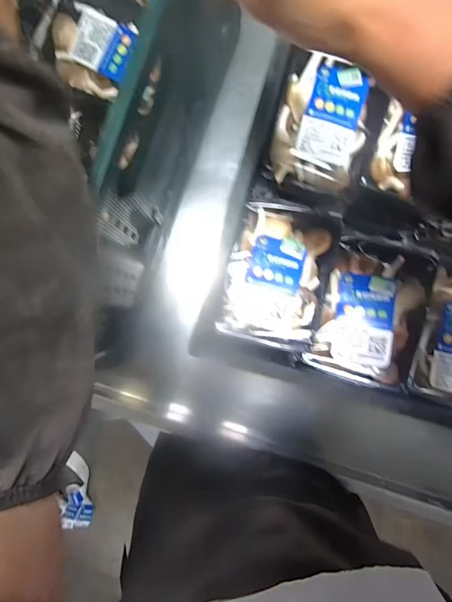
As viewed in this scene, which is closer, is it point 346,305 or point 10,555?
point 10,555

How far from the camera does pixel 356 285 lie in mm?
377

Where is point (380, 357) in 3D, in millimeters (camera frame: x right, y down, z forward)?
(169, 62, 363)

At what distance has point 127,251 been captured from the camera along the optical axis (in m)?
0.415

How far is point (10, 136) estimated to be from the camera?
179 millimetres

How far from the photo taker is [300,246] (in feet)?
1.229

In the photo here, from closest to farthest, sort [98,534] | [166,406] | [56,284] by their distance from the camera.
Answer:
[56,284] < [166,406] < [98,534]

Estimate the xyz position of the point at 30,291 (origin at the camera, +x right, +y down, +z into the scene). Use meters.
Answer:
(-0.102, -0.005, 0.174)

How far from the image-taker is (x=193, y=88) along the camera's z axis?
1.451 ft

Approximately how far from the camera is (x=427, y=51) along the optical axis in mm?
156

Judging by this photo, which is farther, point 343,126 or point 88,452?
point 88,452

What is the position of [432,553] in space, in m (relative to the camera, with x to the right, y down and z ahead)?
(0.378, 0.462, 0.610)

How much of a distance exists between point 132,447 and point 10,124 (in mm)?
1532

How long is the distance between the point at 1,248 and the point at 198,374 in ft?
2.379

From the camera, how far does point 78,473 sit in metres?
1.336

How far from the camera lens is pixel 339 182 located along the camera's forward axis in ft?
1.253

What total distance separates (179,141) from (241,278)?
0.233 metres

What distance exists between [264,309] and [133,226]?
7.80 inches

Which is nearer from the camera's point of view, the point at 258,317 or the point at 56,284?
the point at 56,284

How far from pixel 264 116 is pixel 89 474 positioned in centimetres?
149.2

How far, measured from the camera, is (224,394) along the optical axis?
2.806 feet

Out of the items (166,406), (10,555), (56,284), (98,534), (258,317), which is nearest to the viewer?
(10,555)

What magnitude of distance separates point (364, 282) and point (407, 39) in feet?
0.822
